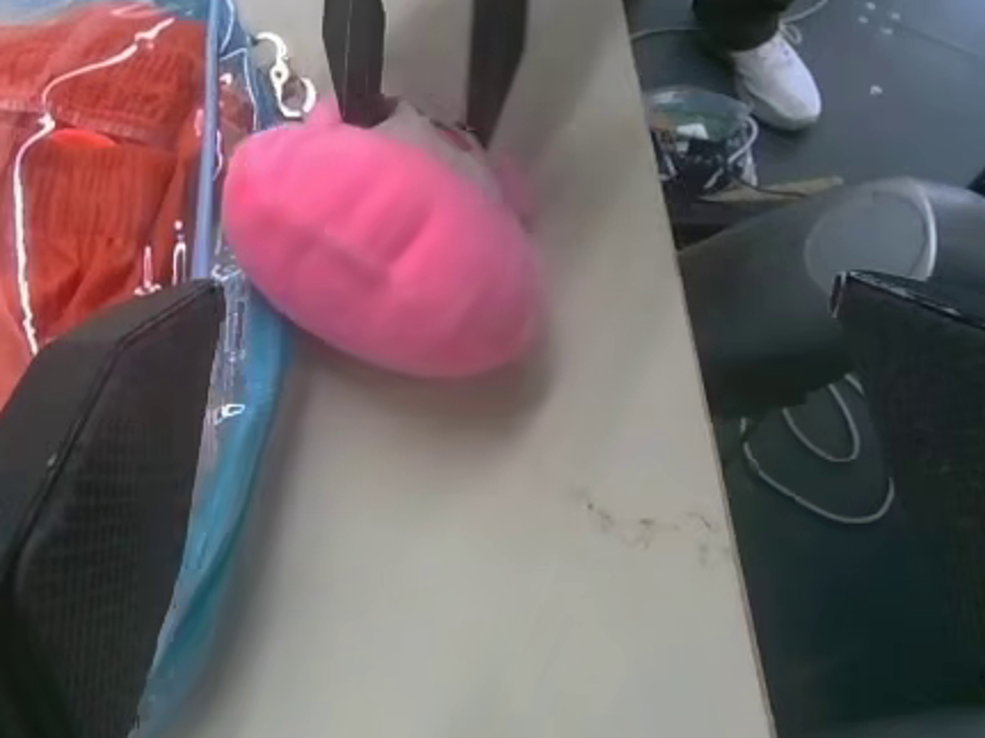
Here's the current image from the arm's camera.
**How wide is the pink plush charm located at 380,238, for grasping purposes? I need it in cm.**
around 6.6 cm

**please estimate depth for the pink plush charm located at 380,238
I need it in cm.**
around 21.3 cm

